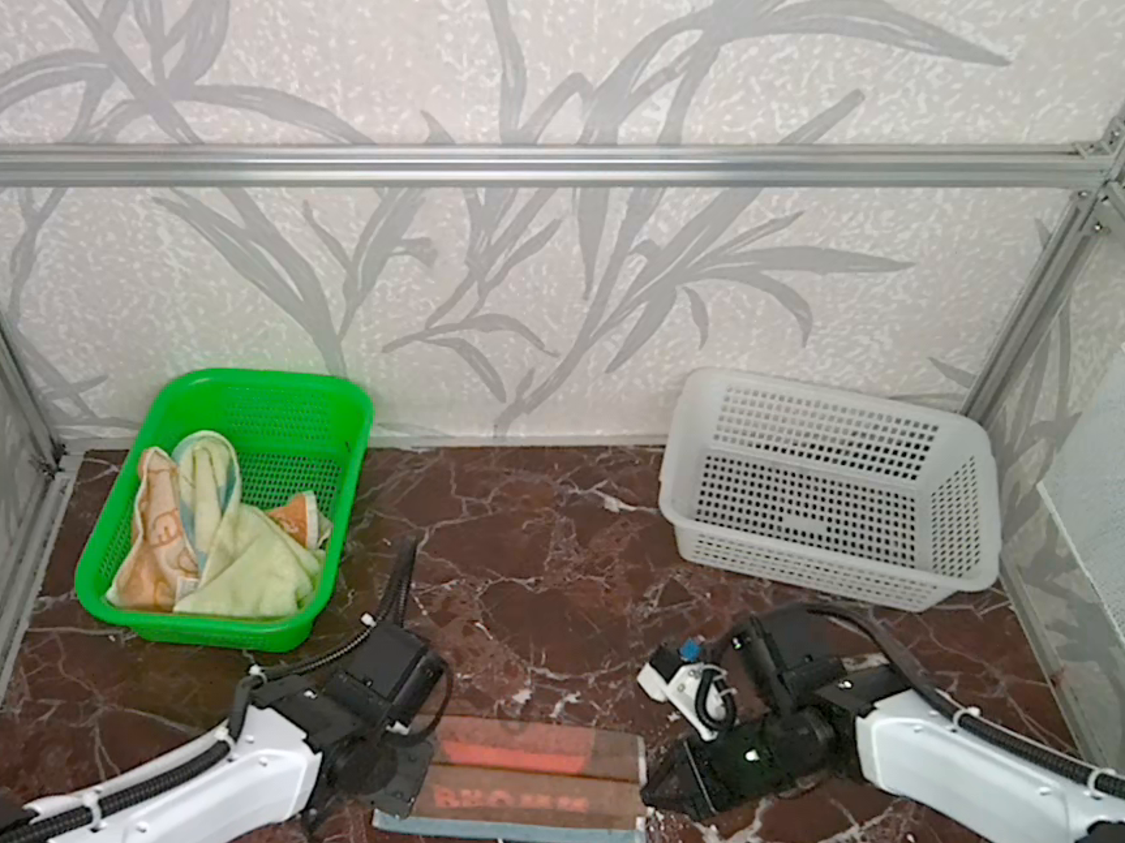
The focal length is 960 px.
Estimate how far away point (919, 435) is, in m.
1.152
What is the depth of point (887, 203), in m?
1.033
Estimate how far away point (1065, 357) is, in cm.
108.6
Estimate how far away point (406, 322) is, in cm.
114.5
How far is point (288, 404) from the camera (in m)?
1.196
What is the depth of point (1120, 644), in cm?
81.7
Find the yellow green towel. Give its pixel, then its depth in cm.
(249, 563), 103.8 cm
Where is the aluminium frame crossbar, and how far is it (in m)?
(452, 164), 0.967 m
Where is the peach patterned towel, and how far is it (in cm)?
(159, 564), 103.4 cm
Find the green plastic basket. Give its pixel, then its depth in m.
(224, 521), 1.066 m
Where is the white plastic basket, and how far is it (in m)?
(891, 502), 1.175 m
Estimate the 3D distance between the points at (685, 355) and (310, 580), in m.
0.540
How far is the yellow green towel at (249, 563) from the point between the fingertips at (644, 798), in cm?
47.7
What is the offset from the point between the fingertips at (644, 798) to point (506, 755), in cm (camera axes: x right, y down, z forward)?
-12.2, -2.3, 6.7
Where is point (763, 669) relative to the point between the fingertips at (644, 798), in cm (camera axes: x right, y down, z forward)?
7.2, -13.4, -11.4
